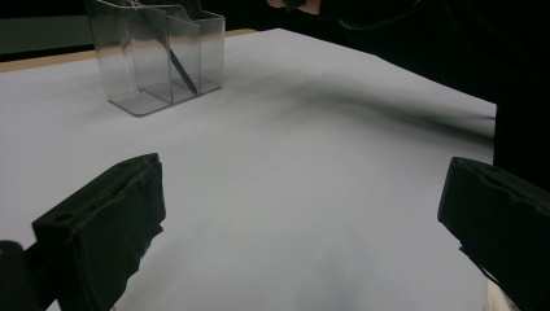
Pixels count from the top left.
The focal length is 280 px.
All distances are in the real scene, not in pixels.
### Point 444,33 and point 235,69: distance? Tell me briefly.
I get 0.281 meters.

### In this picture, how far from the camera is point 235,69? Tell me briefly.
The depth is 0.439 meters.

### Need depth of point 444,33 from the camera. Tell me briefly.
Depth: 0.284 meters.

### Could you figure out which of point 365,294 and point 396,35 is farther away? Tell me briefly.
Point 396,35, I'd say.

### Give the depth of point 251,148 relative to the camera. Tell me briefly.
0.270 meters or so.

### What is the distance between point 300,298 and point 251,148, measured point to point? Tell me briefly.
roughly 0.148 meters

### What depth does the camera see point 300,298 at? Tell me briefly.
It's 0.155 meters away.

